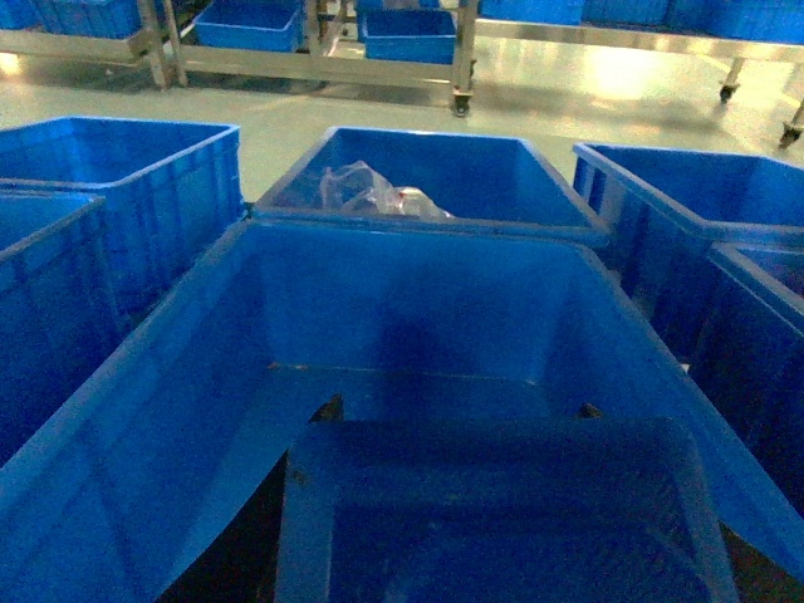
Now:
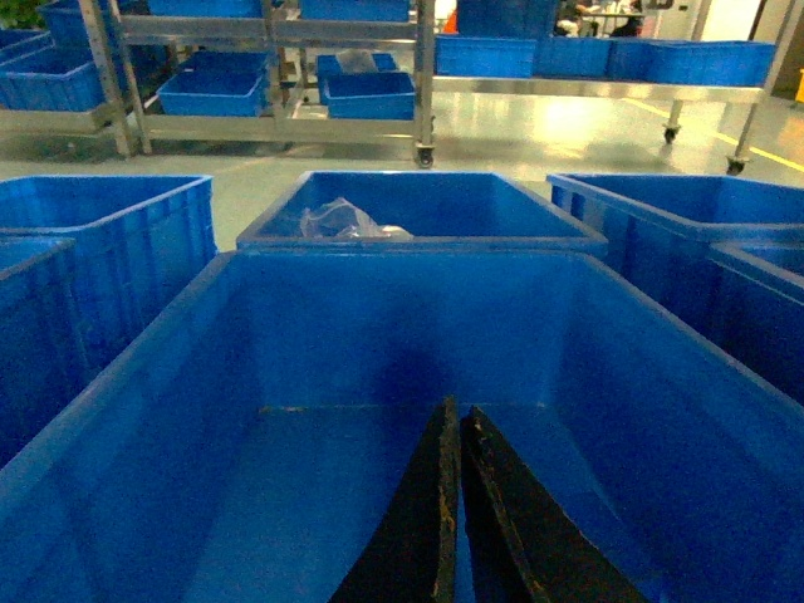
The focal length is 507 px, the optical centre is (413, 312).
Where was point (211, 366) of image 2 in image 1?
[222, 331]
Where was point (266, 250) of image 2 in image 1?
[279, 222]
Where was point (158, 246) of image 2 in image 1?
[186, 198]
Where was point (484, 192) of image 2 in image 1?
[508, 161]
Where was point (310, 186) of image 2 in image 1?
[334, 143]
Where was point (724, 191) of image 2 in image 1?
[756, 176]
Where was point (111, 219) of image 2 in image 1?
[140, 174]
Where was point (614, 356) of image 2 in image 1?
[593, 350]
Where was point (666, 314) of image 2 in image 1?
[640, 321]
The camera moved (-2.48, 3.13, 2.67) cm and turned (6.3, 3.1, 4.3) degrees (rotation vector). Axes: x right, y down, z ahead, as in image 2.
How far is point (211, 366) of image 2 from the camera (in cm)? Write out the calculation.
Match in image 1: (222, 331)
Lens distortion: small
Without the rotation = (222, 331) rotated by (-6.3, -3.1, -4.3) degrees = (192, 404)
Shift in y = 404 - 366 = 38 px
Pixels from centre = 404 - 312 = 92 px
Depth = (focal length * move down - pixels from centre * move ahead) / shift = (507 * 3.13 - 92 * 2.67) / 38 = (1586.91 - 245.64) / 38 = 1341.27 / 38 = 35.3 cm
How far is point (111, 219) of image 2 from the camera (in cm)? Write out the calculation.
Match in image 1: (140, 174)
Lens distortion: small
Without the rotation = (140, 174) rotated by (-6.3, -3.1, -4.3) degrees = (102, 251)
Shift in y = 251 - 219 = 32 px
Pixels from centre = 251 - 312 = -61 px
Depth = (focal length * move down - pixels from centre * move ahead) / shift = (507 * 3.13 - (-61) * 2.67) / 32 = (1586.91 - (-162.87)) / 32 = 1749.78 / 32 = 54.7 cm
